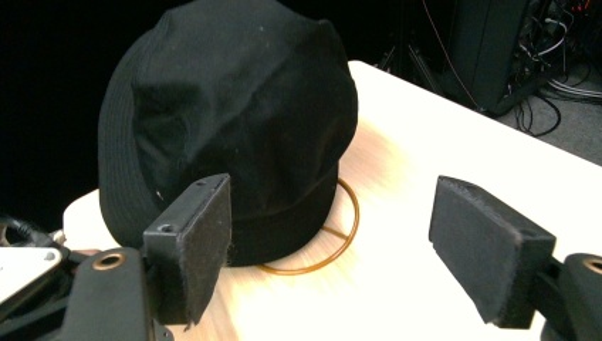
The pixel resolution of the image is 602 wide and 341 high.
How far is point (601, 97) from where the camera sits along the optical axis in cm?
134.0

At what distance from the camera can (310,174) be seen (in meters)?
0.230

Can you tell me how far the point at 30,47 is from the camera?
83.2 cm

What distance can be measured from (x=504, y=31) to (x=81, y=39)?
140.5 centimetres

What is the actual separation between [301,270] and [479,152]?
27.9cm

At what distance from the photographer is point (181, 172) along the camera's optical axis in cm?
20.8

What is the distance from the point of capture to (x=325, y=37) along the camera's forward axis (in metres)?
0.218

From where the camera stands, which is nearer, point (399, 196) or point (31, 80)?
point (399, 196)

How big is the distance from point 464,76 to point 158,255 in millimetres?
1552

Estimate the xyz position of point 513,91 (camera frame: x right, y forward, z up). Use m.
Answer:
(0.928, 1.336, 0.343)

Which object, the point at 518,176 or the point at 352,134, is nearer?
the point at 352,134

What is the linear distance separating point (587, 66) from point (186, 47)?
1.953 metres

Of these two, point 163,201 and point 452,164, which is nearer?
point 163,201

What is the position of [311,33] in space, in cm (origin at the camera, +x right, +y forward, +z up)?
(0.8, 20.8, 9.2)

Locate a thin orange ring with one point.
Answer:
(340, 240)

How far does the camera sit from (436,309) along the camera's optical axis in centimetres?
28.6

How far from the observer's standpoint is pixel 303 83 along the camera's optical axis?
0.658ft

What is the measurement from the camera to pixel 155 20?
95.7 cm
